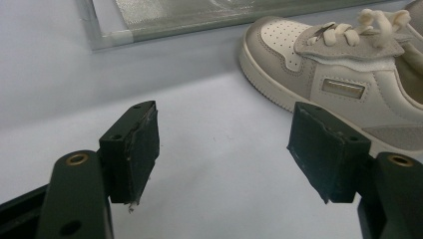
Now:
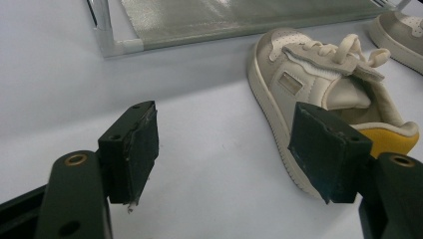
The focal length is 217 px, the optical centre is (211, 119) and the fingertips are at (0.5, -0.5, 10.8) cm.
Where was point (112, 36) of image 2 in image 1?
[98, 27]
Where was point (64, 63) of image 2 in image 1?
[51, 56]
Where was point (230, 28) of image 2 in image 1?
[226, 16]
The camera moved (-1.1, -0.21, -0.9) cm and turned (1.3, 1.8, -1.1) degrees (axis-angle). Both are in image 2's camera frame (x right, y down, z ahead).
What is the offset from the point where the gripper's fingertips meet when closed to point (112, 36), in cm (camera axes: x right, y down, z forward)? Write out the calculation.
Match in image 1: (98, 27)
Lens distortion: small
Without the rotation = (98, 27) rotated by (-1.3, -1.8, 1.1) degrees = (92, 29)
Parallax in x = 92 − 112 = -20 px
Pixels from centre = 92 − 211 = -119 px
Depth = (focal length × move right − pixels from centre × move ahead) ÷ parallax = (217 × (-1.1) − (-119) × (-0.9)) ÷ (-20) = (-238.7 − 107.1) ÷ (-20) = -345.8 ÷ (-20) = 17.3 cm
Right of the camera = (x − centre x) × depth ÷ focal length = (112 − 211) × 17.3 ÷ 217 = -7.9 cm
Down from the camera = (y − centre y) × depth ÷ focal length = (36 − 119) × 17.3 ÷ 217 = -6.6 cm
Offset = (right, down, depth) − fingertips = (-7.9, -6.6, 17.3) − (0.5, -0.5, 10.8) = (-8.4, -6.1, 6.5) cm
Between the fingers? no
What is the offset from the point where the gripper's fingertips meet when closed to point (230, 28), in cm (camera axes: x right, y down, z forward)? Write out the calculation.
Match in image 1: (226, 16)
Lens distortion: small
Without the rotation = (226, 16) rotated by (-1.3, -1.8, 1.1) degrees = (221, 22)
Parallax in x = 221 − 230 = -9 px, too small to triangulate
Depth by eye ≈ 23.9 cm
Right of the camera = (x − centre x) × depth ÷ focal length = (230 − 211) × 23.9 ÷ 217 = 2.1 cm
Down from the camera = (y − centre y) × depth ÷ focal length = (28 − 119) × 23.9 ÷ 217 = -10.0 cm
Offset = (right, down, depth) − fingertips = (2.1, -10.0, 23.9) − (0.5, -0.5, 10.8) = (1.6, -9.5, 13.1) cm
Between the fingers? no
